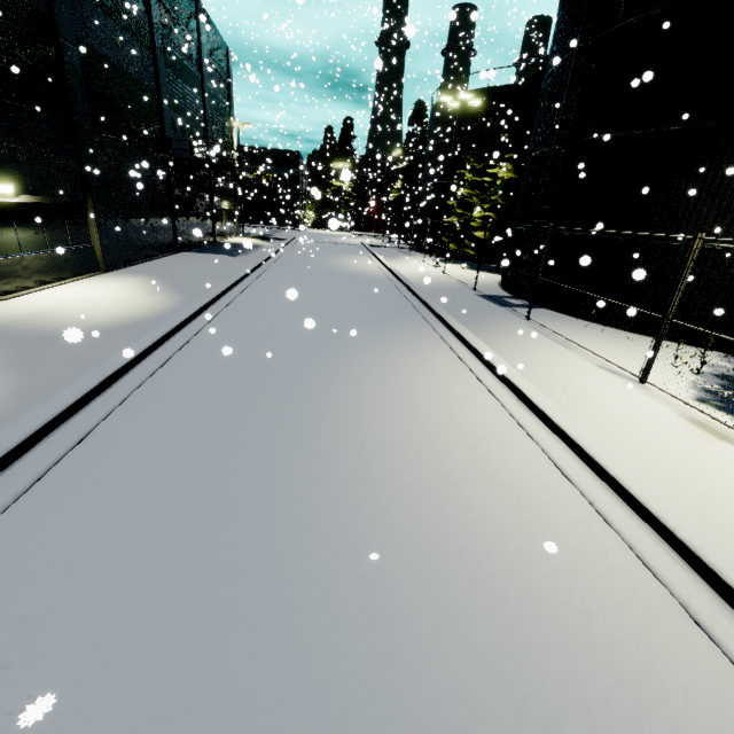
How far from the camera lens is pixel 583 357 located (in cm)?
955

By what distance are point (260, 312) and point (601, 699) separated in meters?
11.1

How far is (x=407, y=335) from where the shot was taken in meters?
10.5

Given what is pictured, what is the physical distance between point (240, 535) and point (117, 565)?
1.05 metres

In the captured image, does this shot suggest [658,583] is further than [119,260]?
No

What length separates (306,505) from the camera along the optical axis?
13.6 ft

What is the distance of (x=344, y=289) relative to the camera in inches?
635

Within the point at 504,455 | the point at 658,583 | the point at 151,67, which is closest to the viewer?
the point at 658,583

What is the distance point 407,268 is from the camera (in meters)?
24.8

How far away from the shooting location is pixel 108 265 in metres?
15.1

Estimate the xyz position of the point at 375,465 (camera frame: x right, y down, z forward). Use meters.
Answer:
(0.12, 1.32, 4.92)

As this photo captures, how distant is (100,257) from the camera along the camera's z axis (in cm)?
1460

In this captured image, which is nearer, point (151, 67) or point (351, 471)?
point (351, 471)

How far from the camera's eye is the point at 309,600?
3.15 metres

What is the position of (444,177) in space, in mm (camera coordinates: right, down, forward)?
(6559, -16081, 31094)

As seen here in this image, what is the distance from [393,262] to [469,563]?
27672mm

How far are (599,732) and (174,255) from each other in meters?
24.2

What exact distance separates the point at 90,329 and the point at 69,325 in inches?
20.4

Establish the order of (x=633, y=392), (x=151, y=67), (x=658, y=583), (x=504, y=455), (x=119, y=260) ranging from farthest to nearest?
(x=151, y=67) → (x=119, y=260) → (x=633, y=392) → (x=504, y=455) → (x=658, y=583)

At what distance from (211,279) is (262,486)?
15.0 m

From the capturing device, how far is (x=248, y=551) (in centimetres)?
356

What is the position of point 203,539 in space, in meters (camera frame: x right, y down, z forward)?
(-1.62, 1.71, 3.63)
